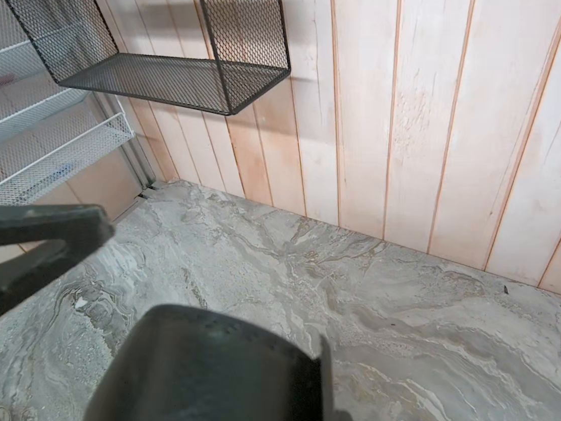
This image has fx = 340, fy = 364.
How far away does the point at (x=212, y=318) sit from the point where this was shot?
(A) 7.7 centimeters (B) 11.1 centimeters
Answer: (A) 7.7 centimeters
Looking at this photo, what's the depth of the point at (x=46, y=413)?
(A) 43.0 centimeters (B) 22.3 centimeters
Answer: (A) 43.0 centimeters
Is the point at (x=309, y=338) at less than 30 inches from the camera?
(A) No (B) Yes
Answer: (B) Yes
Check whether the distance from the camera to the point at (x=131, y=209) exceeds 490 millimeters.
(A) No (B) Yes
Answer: (B) Yes
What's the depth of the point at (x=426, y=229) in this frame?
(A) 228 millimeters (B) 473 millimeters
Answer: (B) 473 millimeters
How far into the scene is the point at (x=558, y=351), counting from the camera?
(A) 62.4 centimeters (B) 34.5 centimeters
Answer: (B) 34.5 centimeters
